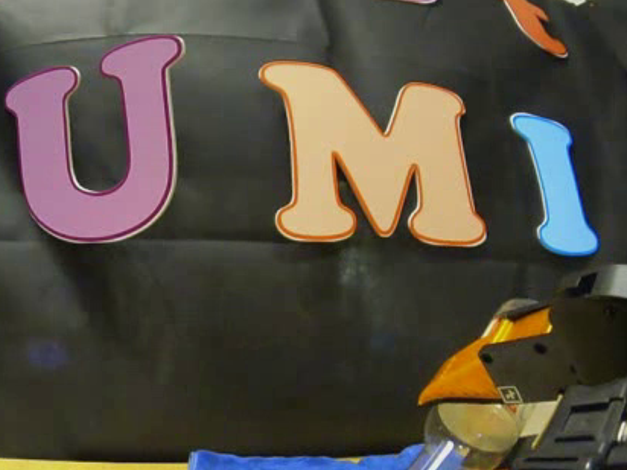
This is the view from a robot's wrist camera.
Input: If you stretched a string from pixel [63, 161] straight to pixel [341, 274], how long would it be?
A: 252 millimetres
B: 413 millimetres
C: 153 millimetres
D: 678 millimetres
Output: B
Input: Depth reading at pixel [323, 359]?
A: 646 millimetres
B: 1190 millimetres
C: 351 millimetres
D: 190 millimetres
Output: A
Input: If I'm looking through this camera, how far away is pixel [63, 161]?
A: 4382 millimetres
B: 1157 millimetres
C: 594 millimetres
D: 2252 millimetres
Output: C
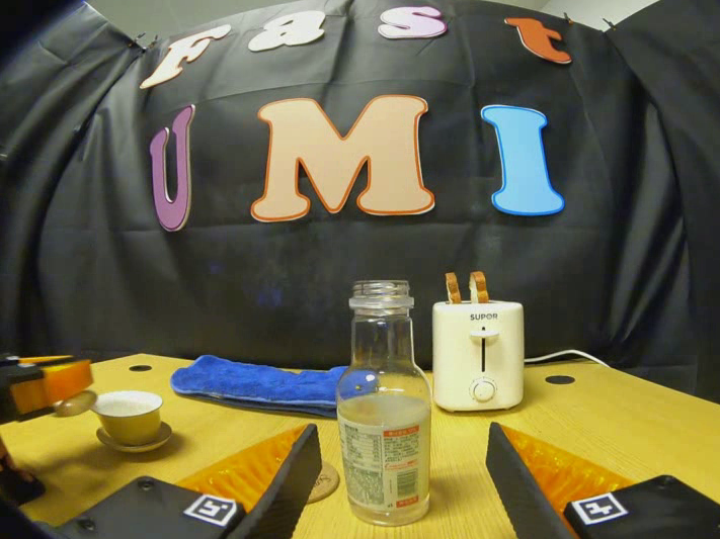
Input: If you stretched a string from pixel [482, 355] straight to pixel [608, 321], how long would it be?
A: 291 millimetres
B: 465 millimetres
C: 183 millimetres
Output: B
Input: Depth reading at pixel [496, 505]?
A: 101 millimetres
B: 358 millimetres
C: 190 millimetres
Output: C
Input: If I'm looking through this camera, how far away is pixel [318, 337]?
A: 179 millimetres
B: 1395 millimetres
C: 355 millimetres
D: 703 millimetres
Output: D
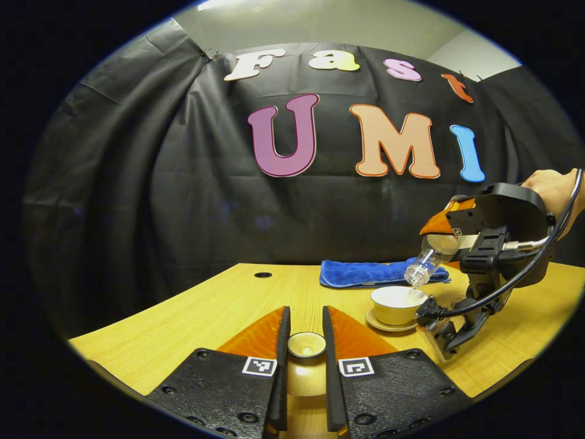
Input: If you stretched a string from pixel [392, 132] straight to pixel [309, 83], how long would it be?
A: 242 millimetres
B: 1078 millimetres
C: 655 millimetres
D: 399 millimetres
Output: D
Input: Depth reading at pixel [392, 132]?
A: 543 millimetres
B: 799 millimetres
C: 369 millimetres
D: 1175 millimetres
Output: A
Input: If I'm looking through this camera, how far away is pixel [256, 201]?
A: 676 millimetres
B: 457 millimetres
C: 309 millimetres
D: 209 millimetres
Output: A
